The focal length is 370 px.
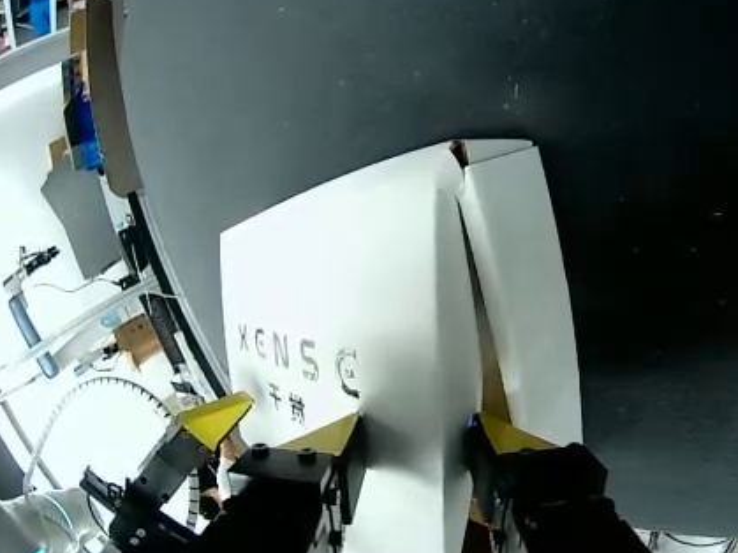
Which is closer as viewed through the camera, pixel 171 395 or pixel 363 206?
pixel 363 206

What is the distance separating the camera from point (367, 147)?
15.8cm

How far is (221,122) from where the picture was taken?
0.857ft

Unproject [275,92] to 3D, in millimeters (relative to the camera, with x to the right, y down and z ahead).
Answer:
(-57, -106, 193)

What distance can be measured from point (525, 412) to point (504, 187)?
64 mm

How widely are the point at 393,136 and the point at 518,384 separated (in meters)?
0.106

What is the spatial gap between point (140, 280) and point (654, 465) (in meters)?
1.464

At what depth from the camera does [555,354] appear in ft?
0.336

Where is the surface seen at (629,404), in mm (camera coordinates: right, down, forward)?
(95, 48, 107)

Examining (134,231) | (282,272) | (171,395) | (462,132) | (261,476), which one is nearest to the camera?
(261,476)

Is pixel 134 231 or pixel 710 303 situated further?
pixel 134 231

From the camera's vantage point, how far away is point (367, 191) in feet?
0.342

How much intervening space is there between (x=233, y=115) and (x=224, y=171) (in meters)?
0.057

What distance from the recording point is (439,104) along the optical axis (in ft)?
0.404

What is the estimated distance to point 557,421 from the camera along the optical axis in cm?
10.6

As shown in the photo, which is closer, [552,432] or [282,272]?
[552,432]

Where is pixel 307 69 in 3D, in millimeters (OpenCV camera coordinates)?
(-34, -104, 166)

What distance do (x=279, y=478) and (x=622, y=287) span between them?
111mm

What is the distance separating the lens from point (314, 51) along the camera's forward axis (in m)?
0.158

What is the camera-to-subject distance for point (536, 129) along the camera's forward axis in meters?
0.101

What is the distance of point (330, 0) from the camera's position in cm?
13.7

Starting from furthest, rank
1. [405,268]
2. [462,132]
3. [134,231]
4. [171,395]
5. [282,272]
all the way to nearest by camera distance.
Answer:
[171,395] > [134,231] > [282,272] > [462,132] > [405,268]

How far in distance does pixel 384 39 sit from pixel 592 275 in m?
0.118
